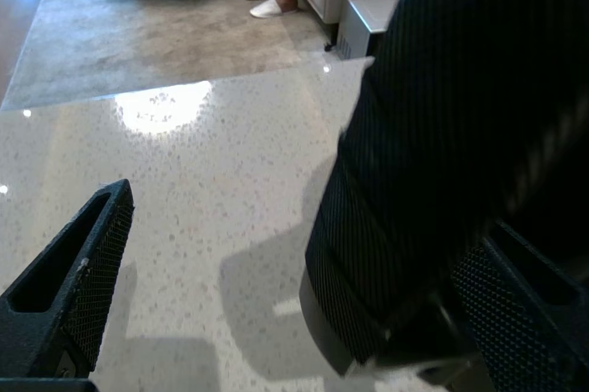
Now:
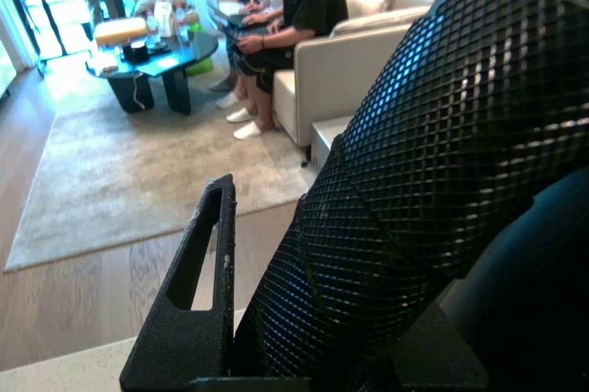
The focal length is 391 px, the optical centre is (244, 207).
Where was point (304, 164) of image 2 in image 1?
[328, 47]
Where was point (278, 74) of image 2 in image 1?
out of view
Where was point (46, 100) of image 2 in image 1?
out of view
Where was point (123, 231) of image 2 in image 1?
hidden
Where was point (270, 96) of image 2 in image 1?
out of view
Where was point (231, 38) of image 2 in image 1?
out of view
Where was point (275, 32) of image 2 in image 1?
out of view
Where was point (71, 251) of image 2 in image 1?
hidden
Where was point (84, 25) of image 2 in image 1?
out of view
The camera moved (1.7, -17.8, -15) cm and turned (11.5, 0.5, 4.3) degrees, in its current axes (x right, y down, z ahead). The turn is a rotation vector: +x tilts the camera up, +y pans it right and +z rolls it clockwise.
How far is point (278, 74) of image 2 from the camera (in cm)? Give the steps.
Match in image 1: out of view, so can't triangulate
Depth by eye ≈ 222.2 cm
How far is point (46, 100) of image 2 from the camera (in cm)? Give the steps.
Match in image 1: out of view, so can't triangulate
Depth by eye ≈ 338.1 cm
